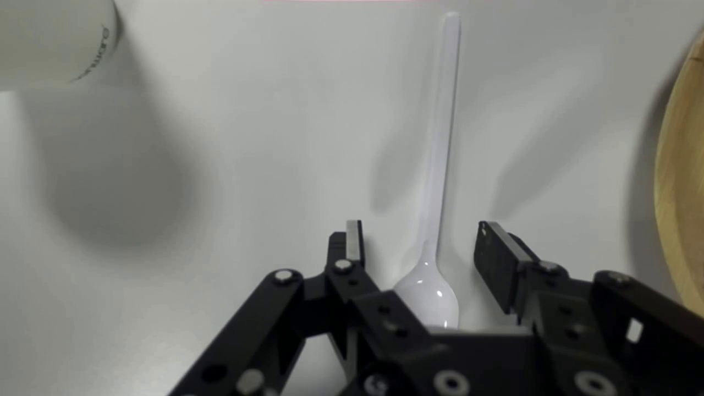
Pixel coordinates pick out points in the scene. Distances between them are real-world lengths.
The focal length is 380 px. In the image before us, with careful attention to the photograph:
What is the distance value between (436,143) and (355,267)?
0.074 meters

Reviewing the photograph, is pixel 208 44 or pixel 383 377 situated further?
pixel 208 44

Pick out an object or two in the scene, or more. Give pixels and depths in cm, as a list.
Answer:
- white plastic spoon (438, 176): 17.0 cm
- wooden plate (683, 181): 16.0 cm
- cup (49, 40): 12.3 cm
- pale table (286, 110): 16.5 cm

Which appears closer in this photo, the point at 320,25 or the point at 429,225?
the point at 320,25

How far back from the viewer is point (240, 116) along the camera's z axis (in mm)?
167

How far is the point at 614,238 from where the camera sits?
0.578 feet

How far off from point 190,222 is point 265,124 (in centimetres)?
6.1

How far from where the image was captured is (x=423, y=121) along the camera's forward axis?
0.539 ft

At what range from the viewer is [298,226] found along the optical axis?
0.180 meters

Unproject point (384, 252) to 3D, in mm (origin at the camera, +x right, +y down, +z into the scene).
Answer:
(18, 26, 182)

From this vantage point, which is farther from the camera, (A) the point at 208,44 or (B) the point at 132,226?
(B) the point at 132,226

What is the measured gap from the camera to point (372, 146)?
16.8cm

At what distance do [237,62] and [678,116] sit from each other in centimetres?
17.3

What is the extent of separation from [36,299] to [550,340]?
23.5cm

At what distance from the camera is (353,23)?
0.155 metres

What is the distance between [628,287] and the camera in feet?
0.361

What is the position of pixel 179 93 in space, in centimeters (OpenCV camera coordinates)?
(-7.3, -4.6, 16.5)

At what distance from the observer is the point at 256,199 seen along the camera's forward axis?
0.177 meters
